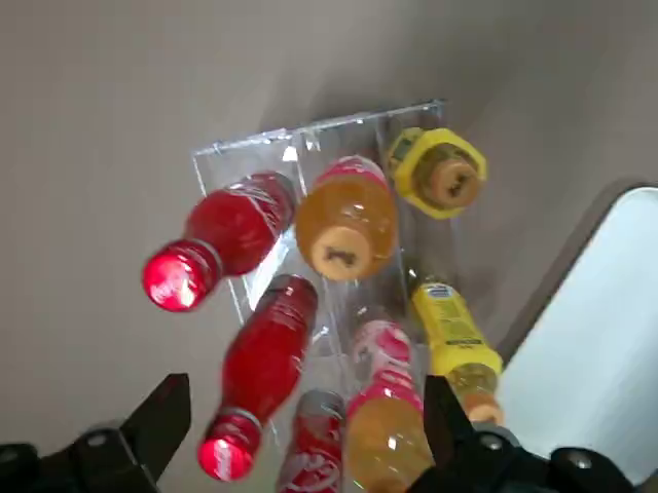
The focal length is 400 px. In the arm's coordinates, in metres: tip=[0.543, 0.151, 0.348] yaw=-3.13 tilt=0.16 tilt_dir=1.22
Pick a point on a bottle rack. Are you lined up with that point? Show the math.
Bottle rack: at (300, 153)
Going straight down, the gripper lands at: (344, 216)
Gap right in the picture ≈ -0.052 m
Gap up in the picture ≈ 0.076 m
Picture right, in the arm's axes = (cos(yaw), sin(yaw)) = (cos(-3.13), sin(-3.13)) = (-1.000, -0.012)
Picture up, in the arm's axes = (-sin(yaw), cos(yaw)) = (0.012, -1.000)
Move = gap right × picture right + gap up × picture up = -0.052 × (-1.000, -0.012) + 0.076 × (0.012, -1.000) = (0.053, -0.075) m
New position = tip + move = (0.543, 0.151) + (0.053, -0.075) = (0.596, 0.076) m
Distance to move = √(0.053² + (-0.075)²) = 0.092 m
Lined up (within 0.02 m)? 0.092 ≥ 0.02, so no
